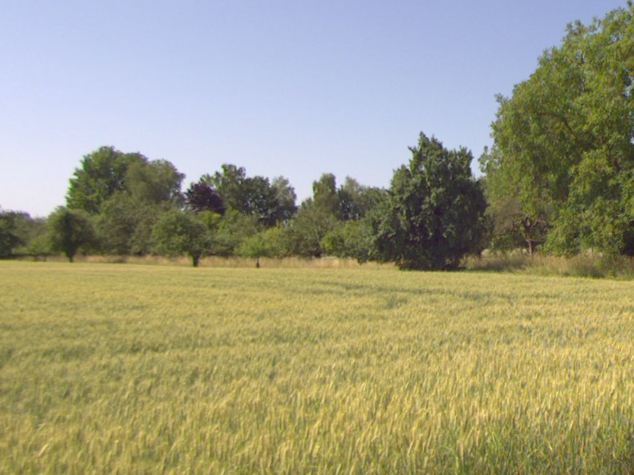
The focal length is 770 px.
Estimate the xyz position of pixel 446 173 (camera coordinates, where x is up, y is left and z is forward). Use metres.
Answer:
(3.45, -7.27, 42.89)

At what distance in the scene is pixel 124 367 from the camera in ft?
27.7

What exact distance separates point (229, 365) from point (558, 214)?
3593 cm

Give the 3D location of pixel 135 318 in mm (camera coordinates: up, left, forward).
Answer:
(-1519, 3403, 16031)

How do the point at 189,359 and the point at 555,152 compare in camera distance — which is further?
the point at 555,152

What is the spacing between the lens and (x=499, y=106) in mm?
41701

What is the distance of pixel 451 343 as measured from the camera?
9204 millimetres

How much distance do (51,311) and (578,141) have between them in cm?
3204

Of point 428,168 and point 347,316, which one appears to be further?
point 428,168

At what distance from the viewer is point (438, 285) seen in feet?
80.8

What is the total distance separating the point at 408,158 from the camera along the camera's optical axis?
4418cm

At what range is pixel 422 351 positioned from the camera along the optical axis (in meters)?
9.50

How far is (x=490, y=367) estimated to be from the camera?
6.85 metres

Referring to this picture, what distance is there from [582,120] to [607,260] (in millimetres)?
14101

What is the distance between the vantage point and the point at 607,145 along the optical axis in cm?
3844

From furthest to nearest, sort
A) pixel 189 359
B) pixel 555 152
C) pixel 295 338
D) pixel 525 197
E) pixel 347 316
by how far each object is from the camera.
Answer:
pixel 525 197 > pixel 555 152 > pixel 347 316 > pixel 295 338 > pixel 189 359

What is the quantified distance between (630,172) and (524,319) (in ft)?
101

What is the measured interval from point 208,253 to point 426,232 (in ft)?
97.4

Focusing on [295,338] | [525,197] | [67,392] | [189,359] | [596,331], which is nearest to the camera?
[67,392]

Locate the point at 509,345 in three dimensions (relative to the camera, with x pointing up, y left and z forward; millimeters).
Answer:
(-1254, -2320, 9063)

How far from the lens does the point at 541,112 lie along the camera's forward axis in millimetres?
40845

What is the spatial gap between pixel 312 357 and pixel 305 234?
62.1 meters
